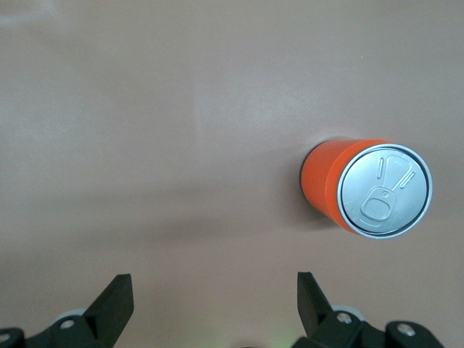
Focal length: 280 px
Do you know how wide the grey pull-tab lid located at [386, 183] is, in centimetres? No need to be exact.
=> roughly 16 cm
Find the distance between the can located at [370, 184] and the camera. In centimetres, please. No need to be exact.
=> roughly 47 cm
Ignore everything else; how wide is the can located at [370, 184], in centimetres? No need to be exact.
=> roughly 16 cm
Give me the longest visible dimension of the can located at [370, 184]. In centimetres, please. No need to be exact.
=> roughly 25 cm
